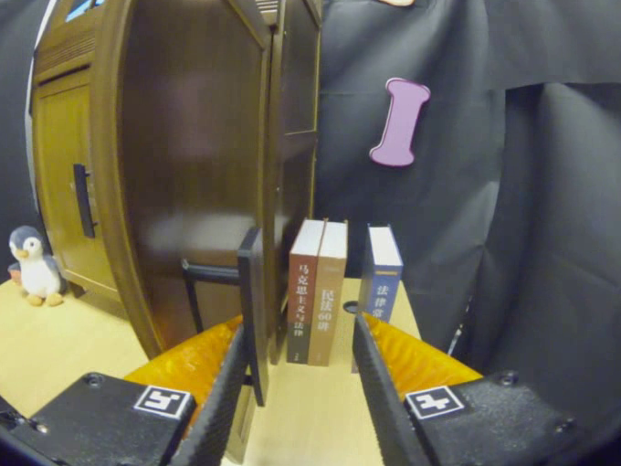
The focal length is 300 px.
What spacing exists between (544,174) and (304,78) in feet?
2.067

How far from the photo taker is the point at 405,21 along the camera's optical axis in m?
0.663

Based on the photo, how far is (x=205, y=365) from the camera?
9.5 cm

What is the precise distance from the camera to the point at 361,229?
94.7 cm

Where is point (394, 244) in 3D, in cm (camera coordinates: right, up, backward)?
(13.4, -2.2, -45.4)

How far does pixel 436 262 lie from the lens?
969 mm

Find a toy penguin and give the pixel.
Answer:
(31, 266)

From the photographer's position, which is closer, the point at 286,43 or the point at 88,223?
the point at 286,43

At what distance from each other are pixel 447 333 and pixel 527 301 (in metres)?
0.535

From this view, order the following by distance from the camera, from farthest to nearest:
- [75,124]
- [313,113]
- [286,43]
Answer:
[313,113] → [75,124] → [286,43]

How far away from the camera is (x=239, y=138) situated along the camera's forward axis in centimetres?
22.6

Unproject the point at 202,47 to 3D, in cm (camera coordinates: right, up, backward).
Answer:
(-5.9, 11.3, -12.0)

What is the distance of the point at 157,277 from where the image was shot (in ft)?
0.362

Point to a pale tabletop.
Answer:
[36,345]

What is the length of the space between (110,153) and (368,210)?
2.907 feet

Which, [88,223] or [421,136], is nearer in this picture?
[88,223]

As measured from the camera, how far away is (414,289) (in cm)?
101.2

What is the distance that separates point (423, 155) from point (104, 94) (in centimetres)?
91.6

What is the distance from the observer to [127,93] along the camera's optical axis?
0.071 m
